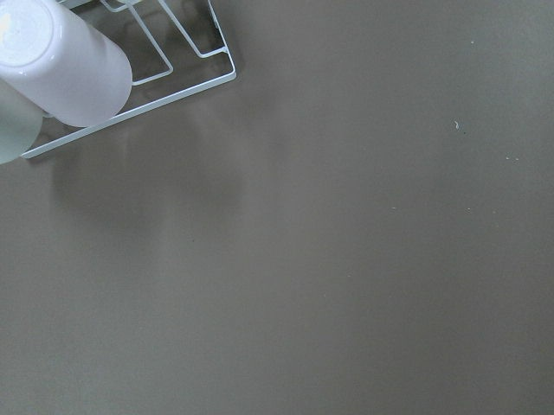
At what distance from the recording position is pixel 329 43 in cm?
40.5

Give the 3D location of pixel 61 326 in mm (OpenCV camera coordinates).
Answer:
(-209, 113, 390)

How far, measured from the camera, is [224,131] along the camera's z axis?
400mm

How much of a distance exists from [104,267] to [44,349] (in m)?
0.10

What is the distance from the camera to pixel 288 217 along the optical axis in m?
0.40

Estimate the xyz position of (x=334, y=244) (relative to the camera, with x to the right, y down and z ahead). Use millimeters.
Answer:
(56, 34, 396)

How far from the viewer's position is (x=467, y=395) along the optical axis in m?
0.39

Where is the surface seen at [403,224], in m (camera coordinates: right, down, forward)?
(0.124, 0.014, 0.397)

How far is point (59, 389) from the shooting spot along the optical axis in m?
0.39

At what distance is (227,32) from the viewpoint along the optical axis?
404mm

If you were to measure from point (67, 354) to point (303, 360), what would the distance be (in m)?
0.23

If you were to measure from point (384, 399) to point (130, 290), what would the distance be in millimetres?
268

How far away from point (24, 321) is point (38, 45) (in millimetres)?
277

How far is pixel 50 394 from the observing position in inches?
15.23

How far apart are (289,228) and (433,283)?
150 millimetres

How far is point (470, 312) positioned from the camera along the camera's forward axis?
0.39m

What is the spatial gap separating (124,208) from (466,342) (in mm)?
359

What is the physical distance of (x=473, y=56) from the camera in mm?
405
